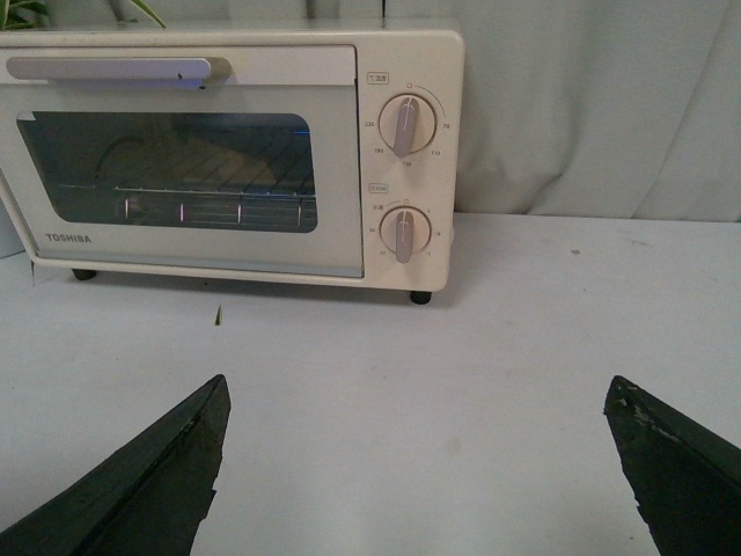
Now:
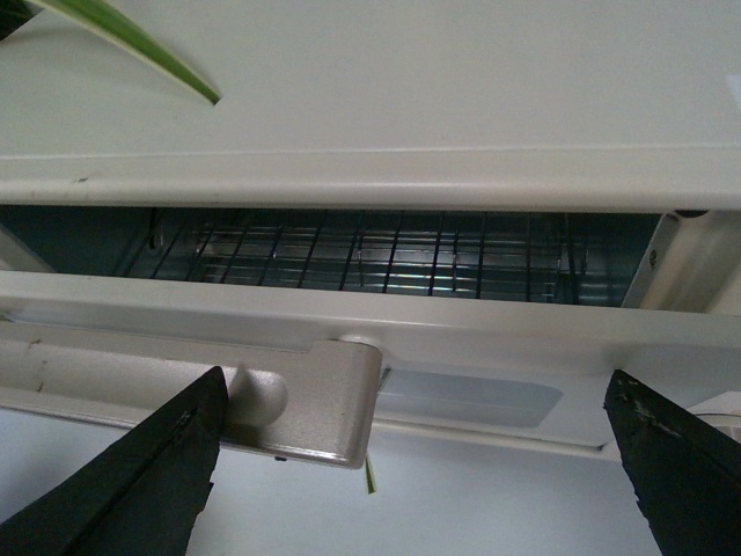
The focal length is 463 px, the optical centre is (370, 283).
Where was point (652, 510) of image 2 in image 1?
on the gripper
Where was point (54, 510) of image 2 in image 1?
on the gripper
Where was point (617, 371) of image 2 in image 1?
on the gripper
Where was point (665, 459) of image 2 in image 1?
on the gripper
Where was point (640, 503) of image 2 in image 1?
on the gripper
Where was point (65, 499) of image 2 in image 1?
on the gripper
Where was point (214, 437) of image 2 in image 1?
on the gripper
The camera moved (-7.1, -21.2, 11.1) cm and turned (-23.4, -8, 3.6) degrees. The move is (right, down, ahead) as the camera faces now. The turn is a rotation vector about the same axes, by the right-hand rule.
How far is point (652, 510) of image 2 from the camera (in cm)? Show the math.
Match in image 1: it moves with the camera, so can't triangulate
Depth ≈ 8.6 cm
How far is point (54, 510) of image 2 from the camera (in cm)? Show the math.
Match in image 1: it moves with the camera, so can't triangulate
Depth ≈ 6.2 cm
